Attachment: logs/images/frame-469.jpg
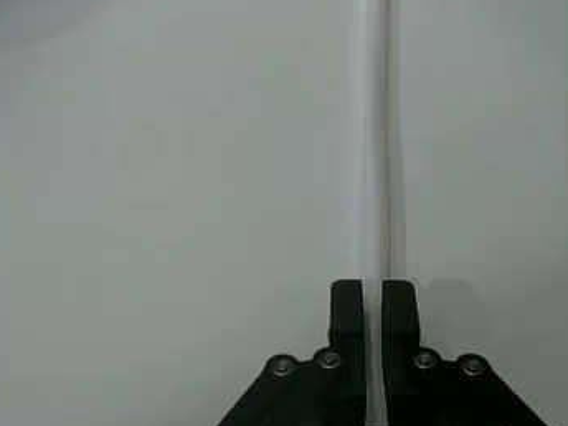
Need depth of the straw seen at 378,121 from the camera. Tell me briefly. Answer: 206 mm from the camera.
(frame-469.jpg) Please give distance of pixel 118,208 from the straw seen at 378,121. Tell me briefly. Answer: approx 84 mm
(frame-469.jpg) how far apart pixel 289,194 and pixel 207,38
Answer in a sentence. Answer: It's about 67 mm.
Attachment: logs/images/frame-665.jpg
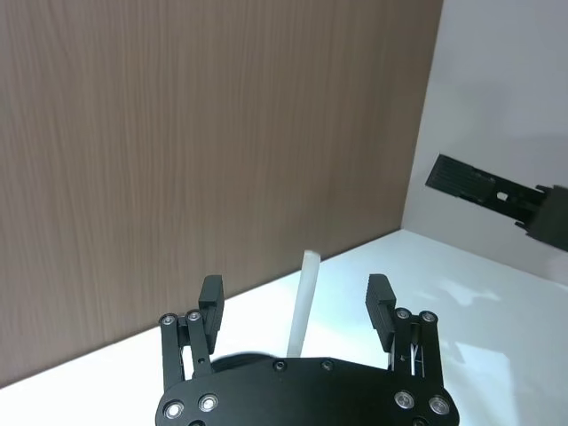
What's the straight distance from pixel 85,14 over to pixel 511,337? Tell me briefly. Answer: ~634 mm
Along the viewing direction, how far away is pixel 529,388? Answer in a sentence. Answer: The camera is 402 mm from pixel 529,388.
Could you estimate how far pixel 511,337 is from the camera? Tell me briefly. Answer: Somewhere near 492 mm.
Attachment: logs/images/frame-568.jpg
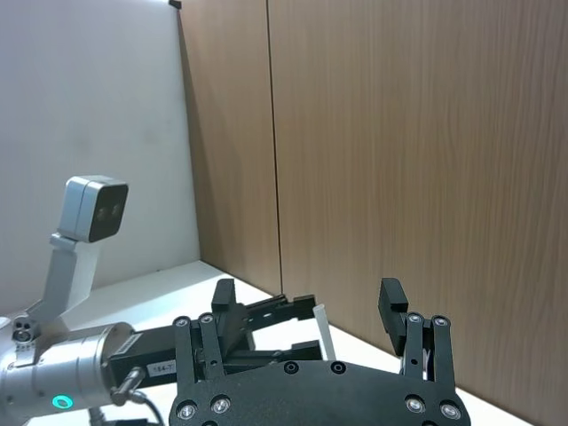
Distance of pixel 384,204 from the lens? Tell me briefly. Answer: Looks like 503 mm.
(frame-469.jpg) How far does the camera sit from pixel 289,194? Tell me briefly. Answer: Close to 192 mm.
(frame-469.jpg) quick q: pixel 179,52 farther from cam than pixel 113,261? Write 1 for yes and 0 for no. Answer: 1
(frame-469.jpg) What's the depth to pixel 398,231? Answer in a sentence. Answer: The depth is 188 mm.
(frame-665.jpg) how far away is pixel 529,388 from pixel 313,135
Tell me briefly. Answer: Just about 424 mm.
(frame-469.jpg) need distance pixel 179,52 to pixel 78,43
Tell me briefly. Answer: 33 mm or so.
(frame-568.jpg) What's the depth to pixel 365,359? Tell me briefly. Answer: Approximately 527 mm.
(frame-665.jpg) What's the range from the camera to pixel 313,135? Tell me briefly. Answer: Roughly 536 mm.
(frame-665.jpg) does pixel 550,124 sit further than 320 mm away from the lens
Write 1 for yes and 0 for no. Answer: 1
